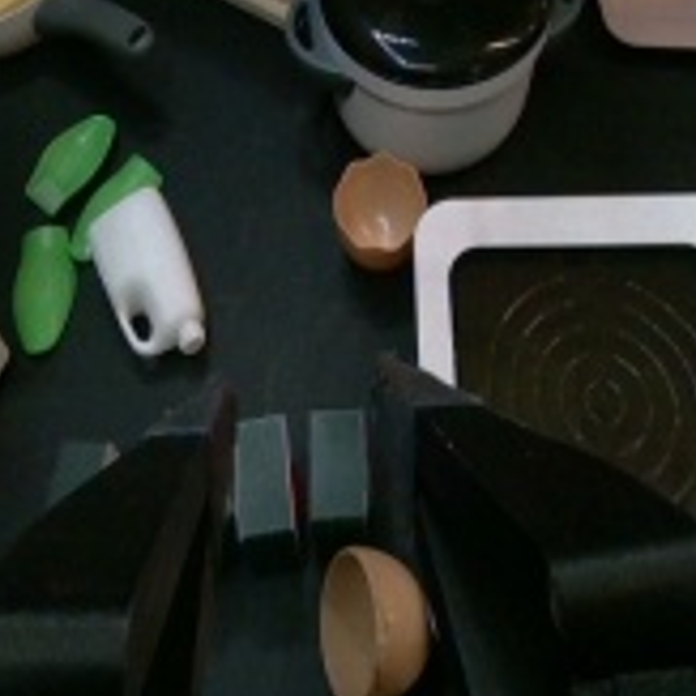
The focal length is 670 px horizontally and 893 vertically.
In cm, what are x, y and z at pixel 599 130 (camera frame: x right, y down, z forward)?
(12.6, -8.3, 34.3)

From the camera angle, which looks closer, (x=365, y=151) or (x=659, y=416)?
(x=659, y=416)

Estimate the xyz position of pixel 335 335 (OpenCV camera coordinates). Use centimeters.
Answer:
(-0.6, -0.5, 30.7)

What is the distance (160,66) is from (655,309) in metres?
0.275

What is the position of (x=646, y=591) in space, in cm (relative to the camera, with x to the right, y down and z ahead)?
(3.2, 2.0, 7.7)

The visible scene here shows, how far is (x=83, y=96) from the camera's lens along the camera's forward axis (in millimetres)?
370

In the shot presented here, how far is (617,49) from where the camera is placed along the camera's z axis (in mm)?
362

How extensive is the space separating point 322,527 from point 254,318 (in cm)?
9.6

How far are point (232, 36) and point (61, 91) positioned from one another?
0.339 ft

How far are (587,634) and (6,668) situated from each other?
0.201 feet

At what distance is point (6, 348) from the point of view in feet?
1.020

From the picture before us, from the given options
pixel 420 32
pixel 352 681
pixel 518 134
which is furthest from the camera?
pixel 518 134

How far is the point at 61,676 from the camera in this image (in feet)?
0.224

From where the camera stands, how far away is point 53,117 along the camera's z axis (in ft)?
1.200

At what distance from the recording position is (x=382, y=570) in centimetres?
23.3

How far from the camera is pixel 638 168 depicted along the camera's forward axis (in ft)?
1.093

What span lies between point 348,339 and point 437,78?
0.308 ft

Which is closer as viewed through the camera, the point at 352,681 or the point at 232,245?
the point at 352,681

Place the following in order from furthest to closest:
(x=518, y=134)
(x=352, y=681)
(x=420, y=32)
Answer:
(x=518, y=134)
(x=420, y=32)
(x=352, y=681)

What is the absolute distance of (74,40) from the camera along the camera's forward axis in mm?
387

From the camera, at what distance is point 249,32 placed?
38.2cm

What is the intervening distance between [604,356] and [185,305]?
0.573 feet
